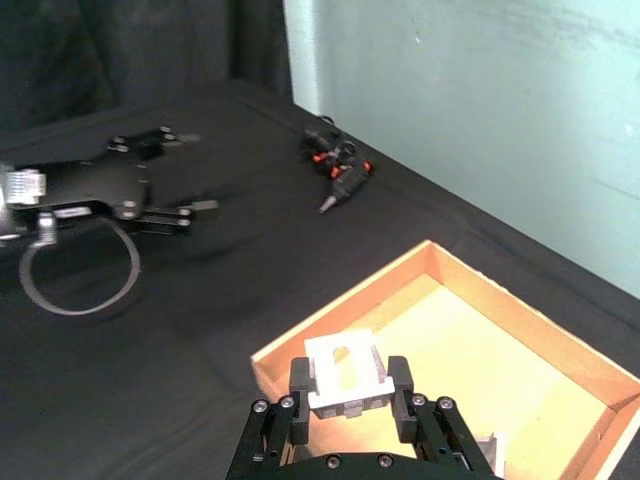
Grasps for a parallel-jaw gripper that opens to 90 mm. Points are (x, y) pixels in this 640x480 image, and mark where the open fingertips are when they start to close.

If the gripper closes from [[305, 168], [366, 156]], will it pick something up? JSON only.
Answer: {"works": true}

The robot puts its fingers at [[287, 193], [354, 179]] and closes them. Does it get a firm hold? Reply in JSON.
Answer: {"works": false, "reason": "finger_hits_object"}

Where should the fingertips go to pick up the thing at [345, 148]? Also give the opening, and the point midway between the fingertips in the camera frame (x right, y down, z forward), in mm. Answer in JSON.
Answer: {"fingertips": [[307, 167], [372, 159]], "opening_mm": 90, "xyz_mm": [28, -102, 519]}

